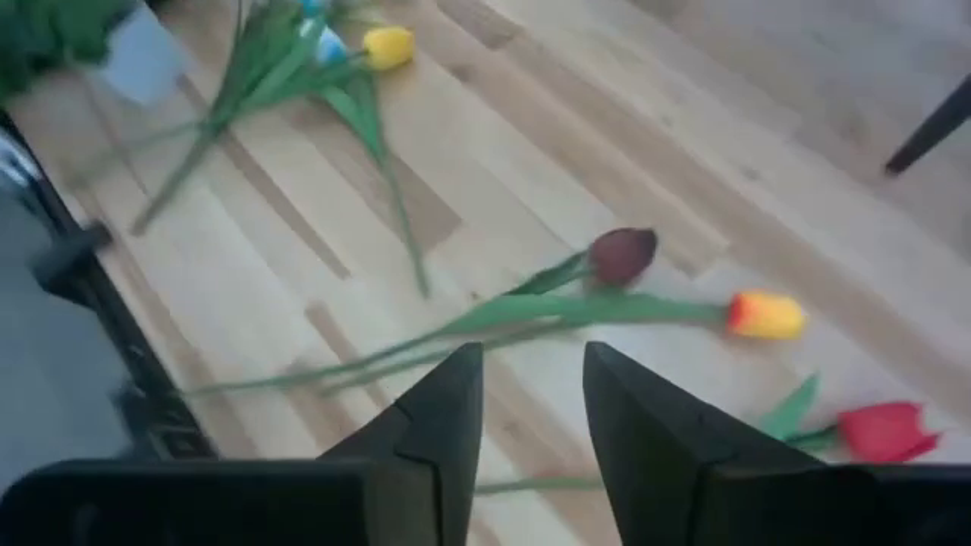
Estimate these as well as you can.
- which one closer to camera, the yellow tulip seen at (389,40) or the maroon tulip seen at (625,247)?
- The maroon tulip.
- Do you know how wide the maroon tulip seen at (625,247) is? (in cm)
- 4.1 centimetres.
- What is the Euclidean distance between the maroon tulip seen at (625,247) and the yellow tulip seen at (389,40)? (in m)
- 0.271 metres.
